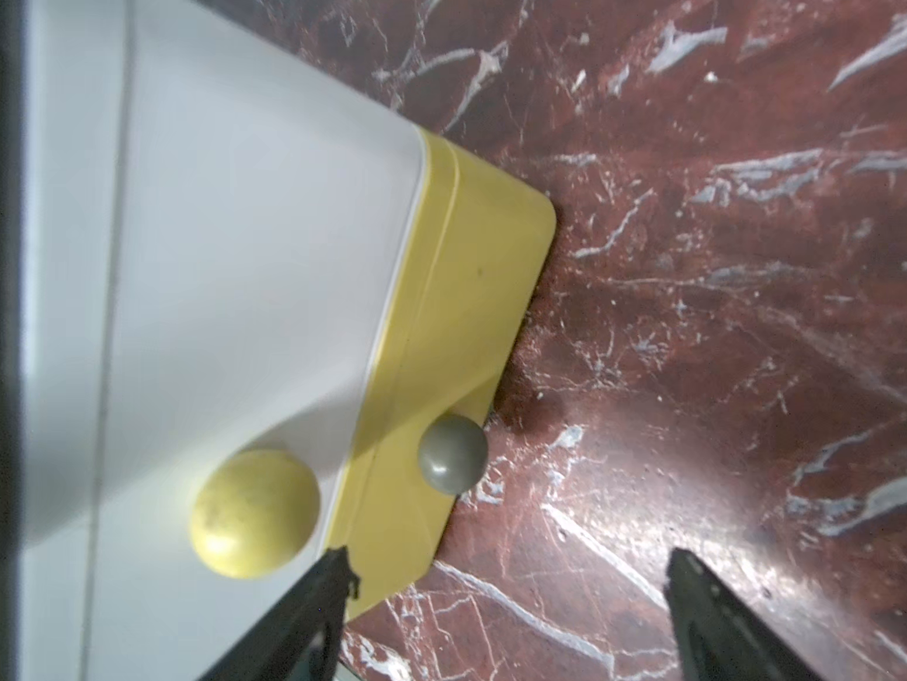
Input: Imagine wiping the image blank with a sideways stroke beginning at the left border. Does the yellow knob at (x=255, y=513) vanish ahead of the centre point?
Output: yes
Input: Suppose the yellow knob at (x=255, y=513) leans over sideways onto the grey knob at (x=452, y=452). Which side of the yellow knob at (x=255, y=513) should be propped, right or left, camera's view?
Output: right
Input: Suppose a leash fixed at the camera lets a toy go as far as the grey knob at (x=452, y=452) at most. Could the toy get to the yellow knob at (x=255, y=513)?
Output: yes
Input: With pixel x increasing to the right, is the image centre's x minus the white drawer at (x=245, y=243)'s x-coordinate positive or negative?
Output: positive
